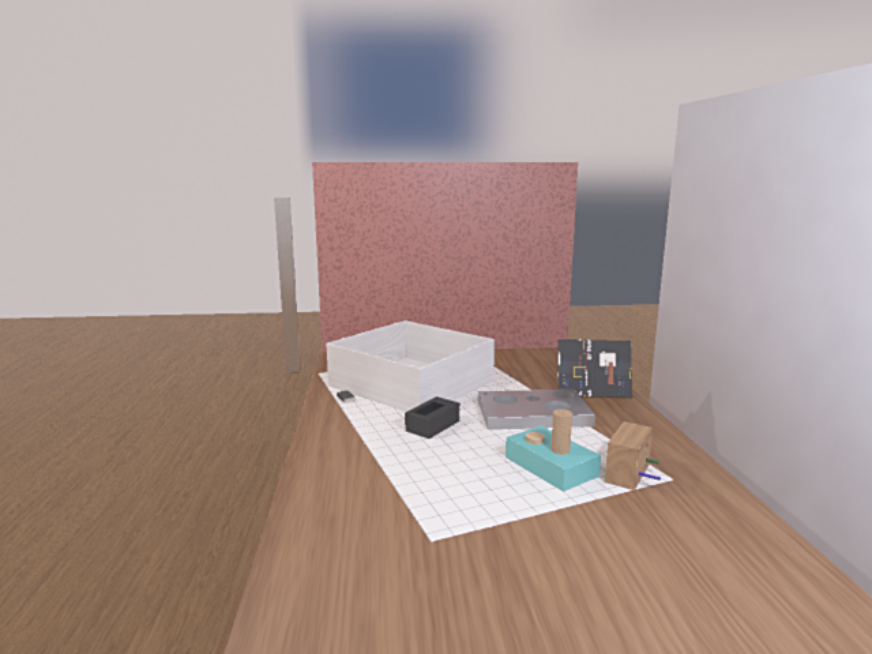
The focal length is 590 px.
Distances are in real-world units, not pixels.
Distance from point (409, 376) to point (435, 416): 3.6 in
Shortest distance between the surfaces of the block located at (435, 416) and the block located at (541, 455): 4.3 in
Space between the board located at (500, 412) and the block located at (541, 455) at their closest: 2.1 in
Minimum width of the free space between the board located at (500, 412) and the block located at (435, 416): 1.4 in
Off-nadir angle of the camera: 75 deg
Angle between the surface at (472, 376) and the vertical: 0 deg
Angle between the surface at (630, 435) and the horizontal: 0 deg
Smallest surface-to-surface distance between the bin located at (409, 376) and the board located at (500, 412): 1.3 in
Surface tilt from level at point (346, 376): 90 deg
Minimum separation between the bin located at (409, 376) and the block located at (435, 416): 0.5 in
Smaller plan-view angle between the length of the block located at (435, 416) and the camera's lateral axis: 53 deg
